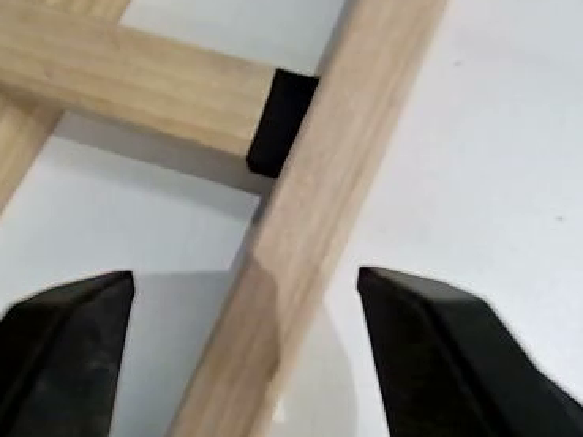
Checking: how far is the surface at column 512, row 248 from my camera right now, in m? 0.137 m.
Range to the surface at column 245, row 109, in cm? 12.5 cm.
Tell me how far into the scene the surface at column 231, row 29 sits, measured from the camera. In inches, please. 6.4 in.
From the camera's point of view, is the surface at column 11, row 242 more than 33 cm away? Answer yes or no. No.
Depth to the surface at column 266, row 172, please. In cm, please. 12.8 cm.
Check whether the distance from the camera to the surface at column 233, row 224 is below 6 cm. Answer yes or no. No.
